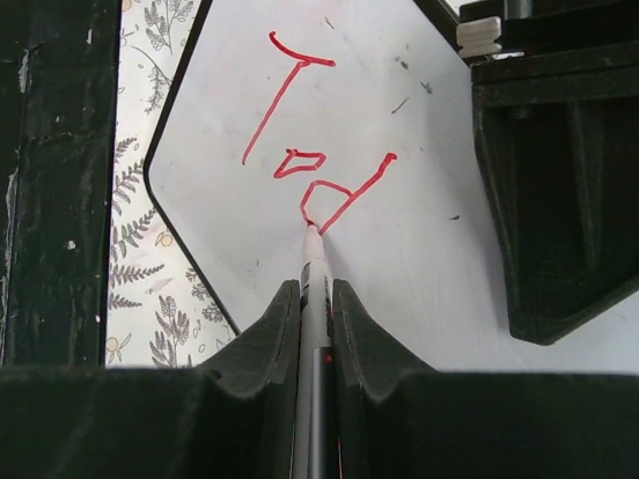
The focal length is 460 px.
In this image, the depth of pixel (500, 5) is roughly 84 millimetres.
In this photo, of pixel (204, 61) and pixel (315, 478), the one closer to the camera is pixel (315, 478).
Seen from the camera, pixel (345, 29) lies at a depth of 151 millimetres.
